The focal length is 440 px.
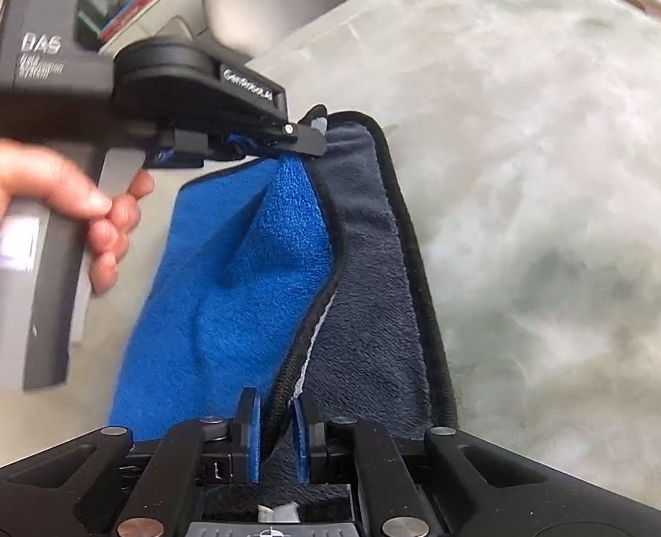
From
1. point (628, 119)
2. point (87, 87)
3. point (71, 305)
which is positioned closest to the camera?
point (87, 87)

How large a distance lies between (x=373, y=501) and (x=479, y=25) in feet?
1.252

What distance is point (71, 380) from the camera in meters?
0.343

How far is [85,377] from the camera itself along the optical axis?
32.9cm

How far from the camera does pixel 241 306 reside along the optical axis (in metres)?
0.228

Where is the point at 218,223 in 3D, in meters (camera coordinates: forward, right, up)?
(0.300, -0.077, 0.032)

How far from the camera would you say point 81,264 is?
0.162 metres

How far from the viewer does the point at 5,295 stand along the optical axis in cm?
13.6

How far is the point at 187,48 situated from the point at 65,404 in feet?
1.054

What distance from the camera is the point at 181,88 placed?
0.148 m

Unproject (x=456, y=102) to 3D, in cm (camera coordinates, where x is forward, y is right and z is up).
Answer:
(27.6, 8.6, 11.0)

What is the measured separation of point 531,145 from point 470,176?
39mm

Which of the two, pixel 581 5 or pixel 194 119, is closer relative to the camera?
pixel 194 119

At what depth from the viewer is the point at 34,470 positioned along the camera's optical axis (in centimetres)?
6.2

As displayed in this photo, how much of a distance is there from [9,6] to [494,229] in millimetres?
224

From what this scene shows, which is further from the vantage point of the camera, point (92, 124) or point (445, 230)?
point (445, 230)

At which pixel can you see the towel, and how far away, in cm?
(237, 273), 24.6 cm

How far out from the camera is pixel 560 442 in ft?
0.416
